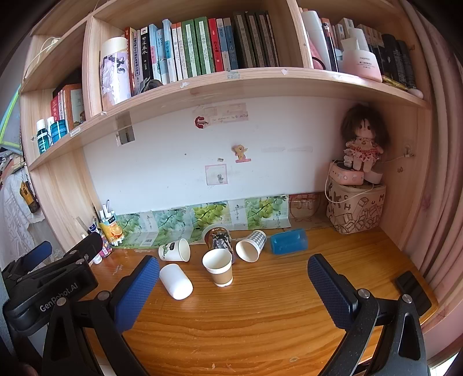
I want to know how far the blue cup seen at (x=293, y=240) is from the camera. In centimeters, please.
47.9

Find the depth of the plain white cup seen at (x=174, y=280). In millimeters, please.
395

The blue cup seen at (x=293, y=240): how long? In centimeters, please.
10.7

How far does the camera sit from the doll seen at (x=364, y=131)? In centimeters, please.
41.1

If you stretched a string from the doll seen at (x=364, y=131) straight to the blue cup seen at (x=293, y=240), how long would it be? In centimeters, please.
41.0

